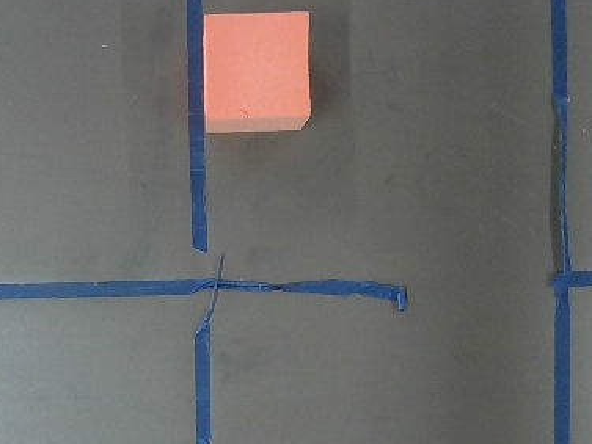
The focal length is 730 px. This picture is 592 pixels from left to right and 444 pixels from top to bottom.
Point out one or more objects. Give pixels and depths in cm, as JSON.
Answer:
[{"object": "orange block", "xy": [256, 69], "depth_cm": 42.5}]

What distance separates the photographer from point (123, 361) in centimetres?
47.2

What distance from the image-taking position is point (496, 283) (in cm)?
49.6

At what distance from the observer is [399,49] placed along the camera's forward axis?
1.617ft

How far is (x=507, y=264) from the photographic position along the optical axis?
0.497 meters

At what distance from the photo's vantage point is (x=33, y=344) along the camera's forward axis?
466 mm

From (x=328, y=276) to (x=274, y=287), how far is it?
37mm

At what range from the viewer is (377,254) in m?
0.489

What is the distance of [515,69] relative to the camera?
50.0 cm

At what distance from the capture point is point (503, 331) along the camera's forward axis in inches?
19.54

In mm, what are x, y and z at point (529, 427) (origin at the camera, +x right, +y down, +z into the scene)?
(155, 137, 497)

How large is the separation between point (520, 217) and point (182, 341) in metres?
0.237

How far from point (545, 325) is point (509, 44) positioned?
7.32 inches

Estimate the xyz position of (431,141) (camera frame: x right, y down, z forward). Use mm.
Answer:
(88, -52, 494)

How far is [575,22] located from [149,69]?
0.279 meters
